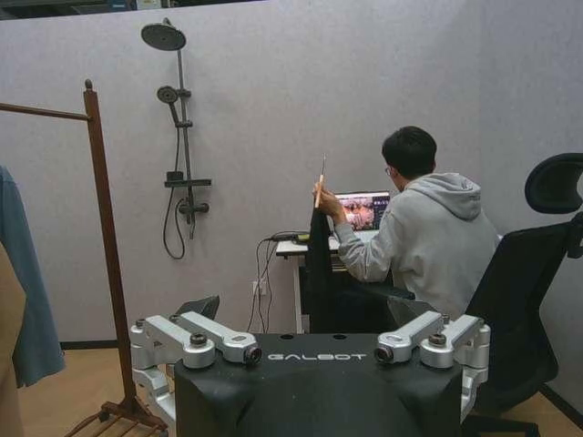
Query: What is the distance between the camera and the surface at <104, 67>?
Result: It's 86.0 inches away.
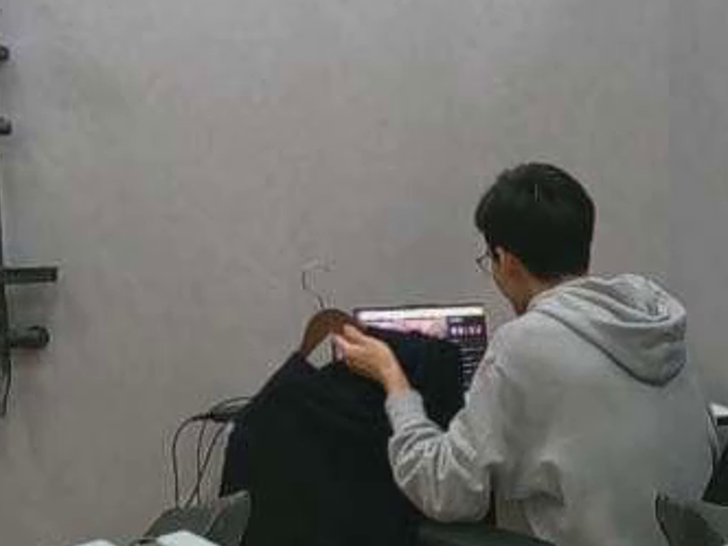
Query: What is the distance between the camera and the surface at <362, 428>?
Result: It's 56.1 inches away.
